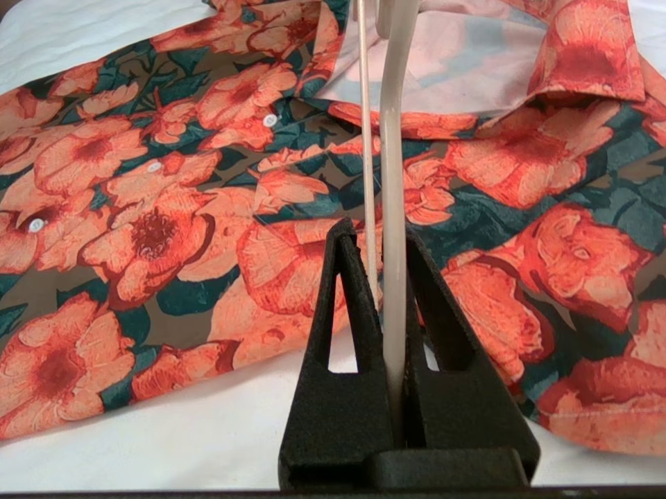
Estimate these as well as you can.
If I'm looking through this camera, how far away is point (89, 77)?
50.5 centimetres

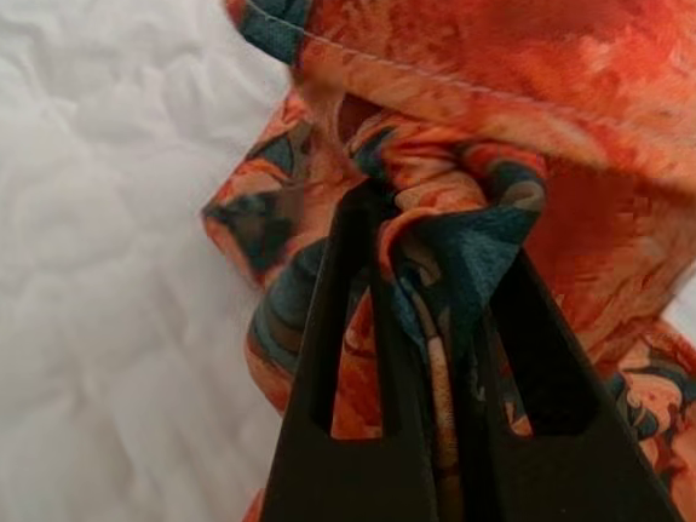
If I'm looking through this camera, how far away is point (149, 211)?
45.4 centimetres

